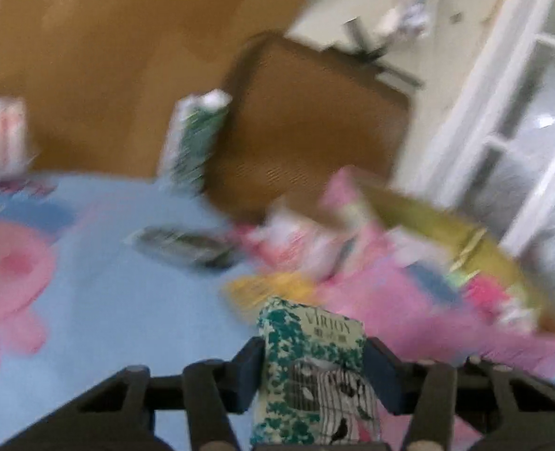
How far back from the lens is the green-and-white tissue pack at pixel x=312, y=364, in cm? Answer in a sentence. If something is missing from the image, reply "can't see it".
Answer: It's 13.0 cm away.
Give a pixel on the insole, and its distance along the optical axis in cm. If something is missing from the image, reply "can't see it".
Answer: can't see it
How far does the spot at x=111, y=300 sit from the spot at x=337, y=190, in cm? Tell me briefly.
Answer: Estimated: 30.4 cm.
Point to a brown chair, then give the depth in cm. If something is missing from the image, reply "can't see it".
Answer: x=312, y=129, 51.7 cm
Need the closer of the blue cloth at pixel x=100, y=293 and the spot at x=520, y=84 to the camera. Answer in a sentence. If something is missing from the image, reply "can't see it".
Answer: It's the blue cloth at pixel x=100, y=293.
